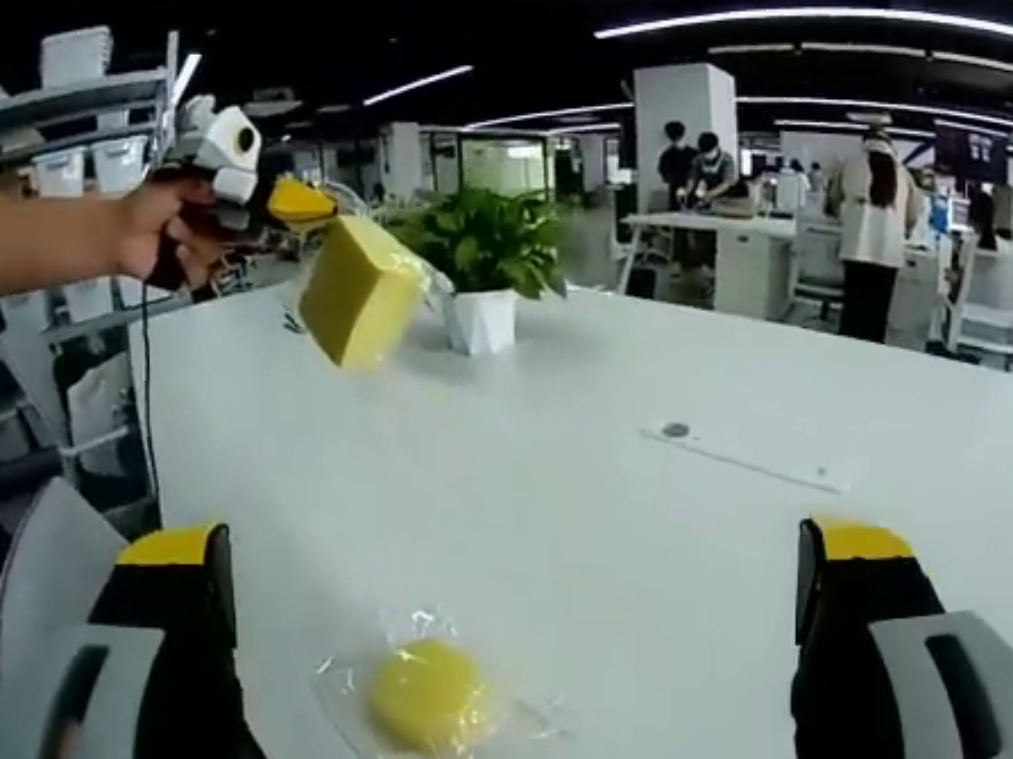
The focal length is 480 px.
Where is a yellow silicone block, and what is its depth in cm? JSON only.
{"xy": [359, 291], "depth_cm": 28.4}
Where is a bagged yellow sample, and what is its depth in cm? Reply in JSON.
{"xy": [427, 694], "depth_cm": 23.2}
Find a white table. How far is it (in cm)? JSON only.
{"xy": [739, 556], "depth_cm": 38.0}
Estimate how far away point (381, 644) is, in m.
0.31
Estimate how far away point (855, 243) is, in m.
2.05
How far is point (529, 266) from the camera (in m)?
0.87
